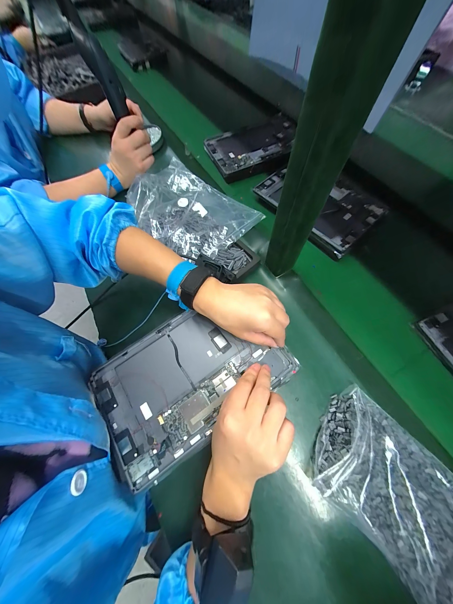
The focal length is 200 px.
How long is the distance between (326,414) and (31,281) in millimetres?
423

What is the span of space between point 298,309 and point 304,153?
23.8 centimetres

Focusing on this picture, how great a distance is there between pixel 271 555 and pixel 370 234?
545mm

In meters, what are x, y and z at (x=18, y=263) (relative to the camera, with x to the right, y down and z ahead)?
(-0.214, -0.040, 0.201)

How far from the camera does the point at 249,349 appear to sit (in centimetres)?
29.3

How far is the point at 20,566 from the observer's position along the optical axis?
0.137 metres

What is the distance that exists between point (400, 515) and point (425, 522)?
0.026 meters

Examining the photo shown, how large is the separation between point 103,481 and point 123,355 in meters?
0.146

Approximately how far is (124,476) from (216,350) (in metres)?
0.188

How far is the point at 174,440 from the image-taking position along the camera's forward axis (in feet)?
0.833

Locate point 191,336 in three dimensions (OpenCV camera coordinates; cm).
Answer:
(-5.6, 5.4, 30.9)

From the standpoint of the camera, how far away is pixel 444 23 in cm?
62.9

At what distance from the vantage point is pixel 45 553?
5.97 inches

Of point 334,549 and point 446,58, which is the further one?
point 446,58

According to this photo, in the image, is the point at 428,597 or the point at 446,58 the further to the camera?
the point at 446,58

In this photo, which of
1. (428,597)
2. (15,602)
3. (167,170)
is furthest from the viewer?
(167,170)

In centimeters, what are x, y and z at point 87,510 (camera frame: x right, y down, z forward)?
(-13.5, 20.3, 19.0)

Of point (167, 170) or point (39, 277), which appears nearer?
point (39, 277)

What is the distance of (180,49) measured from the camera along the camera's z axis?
75.2cm

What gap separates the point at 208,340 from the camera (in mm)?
303

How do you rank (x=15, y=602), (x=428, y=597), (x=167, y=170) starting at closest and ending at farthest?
(x=15, y=602)
(x=428, y=597)
(x=167, y=170)

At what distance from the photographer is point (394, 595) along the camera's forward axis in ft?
0.758

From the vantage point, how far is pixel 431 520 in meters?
0.236
